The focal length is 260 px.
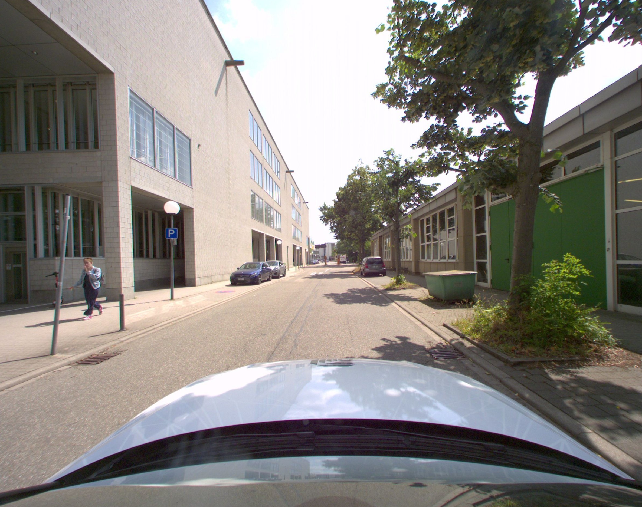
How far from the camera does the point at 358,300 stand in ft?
30.6

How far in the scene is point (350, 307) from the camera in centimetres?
809

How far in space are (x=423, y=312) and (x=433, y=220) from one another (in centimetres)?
1494

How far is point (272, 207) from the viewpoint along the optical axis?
37.1 meters

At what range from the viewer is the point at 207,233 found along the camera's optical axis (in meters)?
17.9

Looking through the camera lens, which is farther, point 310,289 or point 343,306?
point 310,289

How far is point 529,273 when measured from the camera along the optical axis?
4.36 m

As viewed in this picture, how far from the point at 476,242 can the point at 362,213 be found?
47.5 ft

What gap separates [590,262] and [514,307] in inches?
167

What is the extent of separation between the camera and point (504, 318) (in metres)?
4.47

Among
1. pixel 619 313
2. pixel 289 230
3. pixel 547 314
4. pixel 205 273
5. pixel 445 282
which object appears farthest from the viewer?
pixel 289 230

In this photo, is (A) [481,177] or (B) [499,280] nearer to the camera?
(A) [481,177]

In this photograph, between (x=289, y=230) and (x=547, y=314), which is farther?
(x=289, y=230)

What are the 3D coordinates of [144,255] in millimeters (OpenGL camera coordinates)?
(-10724, -111, -16262)

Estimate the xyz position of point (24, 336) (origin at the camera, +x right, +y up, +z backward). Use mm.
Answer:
(-6437, -1796, -5850)

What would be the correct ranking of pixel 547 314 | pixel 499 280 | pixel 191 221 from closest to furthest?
1. pixel 547 314
2. pixel 499 280
3. pixel 191 221

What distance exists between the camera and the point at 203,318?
7.42 metres

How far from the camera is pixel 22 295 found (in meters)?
11.7

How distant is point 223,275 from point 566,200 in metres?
19.6

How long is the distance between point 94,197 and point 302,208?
199 ft

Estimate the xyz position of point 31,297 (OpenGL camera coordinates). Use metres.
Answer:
(-12.00, -1.82, -11.18)

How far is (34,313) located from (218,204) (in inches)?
490

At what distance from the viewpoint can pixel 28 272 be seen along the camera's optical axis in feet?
37.8
